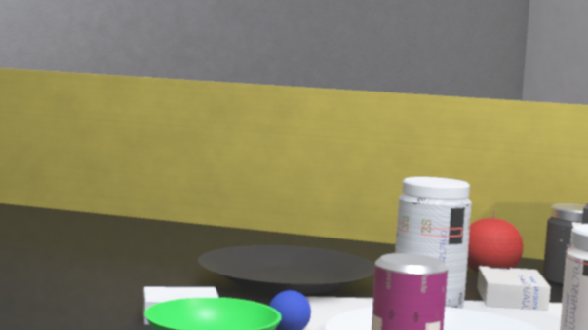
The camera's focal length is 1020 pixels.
What's the distance from my viewpoint to the jar located at (437, 227)?
A) 68.2 cm B) 108.5 cm C) 274.5 cm D) 172.6 cm
B
How far would I have to move to get from the box located at (513, 288) to the spot at pixel (274, 275) in a straight line?
A) 12.6 cm B) 43.9 cm C) 19.1 cm D) 28.9 cm
D
Can you tell how far the box located at (513, 288) is from the camera?
A) 115.5 cm B) 68.4 cm
A
i need the depth for the spot at pixel (494, 248)
A) 130.0 cm B) 69.8 cm
A
